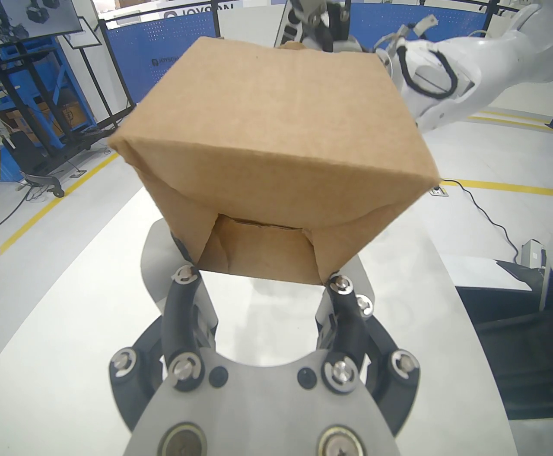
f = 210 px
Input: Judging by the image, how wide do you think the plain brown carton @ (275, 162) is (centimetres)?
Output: Probably around 10.9 centimetres.
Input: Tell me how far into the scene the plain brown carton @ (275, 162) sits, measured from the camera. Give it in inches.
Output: Somewhere near 1.9 inches.
